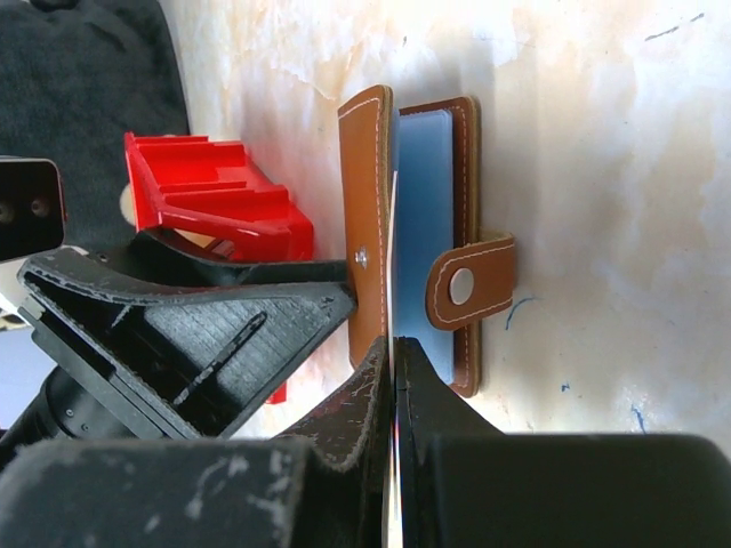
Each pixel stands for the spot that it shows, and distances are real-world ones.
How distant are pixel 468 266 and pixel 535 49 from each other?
6.2cm

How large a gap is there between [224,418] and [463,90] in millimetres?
153

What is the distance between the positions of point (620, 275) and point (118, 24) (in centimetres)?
58.3

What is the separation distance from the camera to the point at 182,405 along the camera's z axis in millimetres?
195

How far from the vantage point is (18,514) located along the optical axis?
3.2 cm

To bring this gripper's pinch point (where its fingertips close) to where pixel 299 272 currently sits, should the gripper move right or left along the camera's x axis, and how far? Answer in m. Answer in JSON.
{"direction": "left", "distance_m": 0.040}

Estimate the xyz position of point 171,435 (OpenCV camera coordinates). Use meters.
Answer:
(-0.074, 0.062, 0.197)

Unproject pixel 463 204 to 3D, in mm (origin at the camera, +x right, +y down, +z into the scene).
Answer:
(32, -22, 159)

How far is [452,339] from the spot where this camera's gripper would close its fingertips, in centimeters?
2.6

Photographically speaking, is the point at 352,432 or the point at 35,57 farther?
the point at 35,57

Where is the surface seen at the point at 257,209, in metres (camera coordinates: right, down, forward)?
(-0.062, -0.037, 0.295)

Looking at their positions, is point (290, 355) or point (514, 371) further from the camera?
point (290, 355)

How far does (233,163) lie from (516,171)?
0.254 meters

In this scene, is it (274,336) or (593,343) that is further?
(274,336)

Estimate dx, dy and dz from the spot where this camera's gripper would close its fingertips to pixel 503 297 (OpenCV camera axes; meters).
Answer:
(0.032, -0.014, 0.000)

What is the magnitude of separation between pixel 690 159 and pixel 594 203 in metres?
0.026

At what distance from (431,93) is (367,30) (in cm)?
5.3

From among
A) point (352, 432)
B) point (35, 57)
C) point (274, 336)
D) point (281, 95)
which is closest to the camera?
point (352, 432)

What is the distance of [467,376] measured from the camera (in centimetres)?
17.0

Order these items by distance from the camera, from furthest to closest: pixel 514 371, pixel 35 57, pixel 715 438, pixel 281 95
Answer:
pixel 35 57 → pixel 281 95 → pixel 514 371 → pixel 715 438

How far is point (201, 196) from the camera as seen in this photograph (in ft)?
0.911

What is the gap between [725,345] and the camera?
99 millimetres

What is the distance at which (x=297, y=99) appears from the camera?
28.2 centimetres

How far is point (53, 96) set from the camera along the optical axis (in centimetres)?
48.1

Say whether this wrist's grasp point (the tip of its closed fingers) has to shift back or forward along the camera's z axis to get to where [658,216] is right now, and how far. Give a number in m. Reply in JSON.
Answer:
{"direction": "back", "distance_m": 0.041}

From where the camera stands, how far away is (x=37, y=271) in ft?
0.628

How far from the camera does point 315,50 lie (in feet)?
0.821
